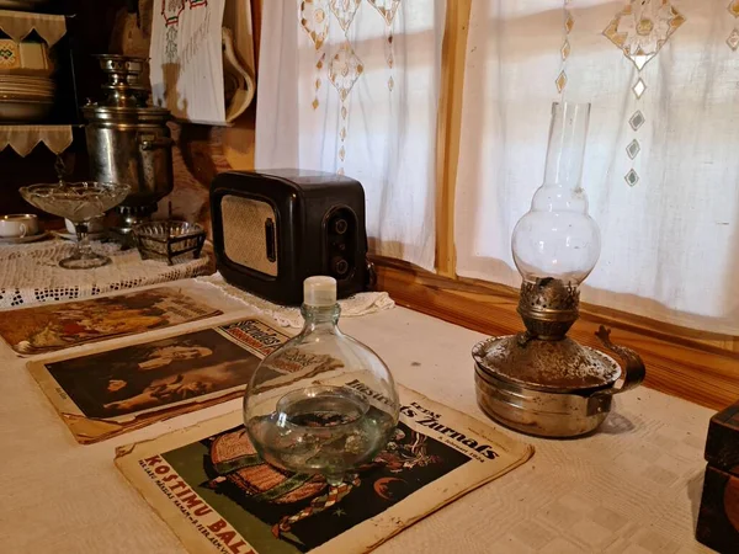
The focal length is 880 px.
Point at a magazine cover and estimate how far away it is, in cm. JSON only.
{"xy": [154, 377], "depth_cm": 102.8}
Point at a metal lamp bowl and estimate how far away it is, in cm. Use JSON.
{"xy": [551, 400], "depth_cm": 87.4}
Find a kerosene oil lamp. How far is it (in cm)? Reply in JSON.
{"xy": [549, 308], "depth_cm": 89.0}
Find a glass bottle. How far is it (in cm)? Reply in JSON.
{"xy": [320, 395], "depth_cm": 89.7}
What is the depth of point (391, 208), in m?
1.329
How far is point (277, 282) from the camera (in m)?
1.285
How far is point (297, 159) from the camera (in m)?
1.537
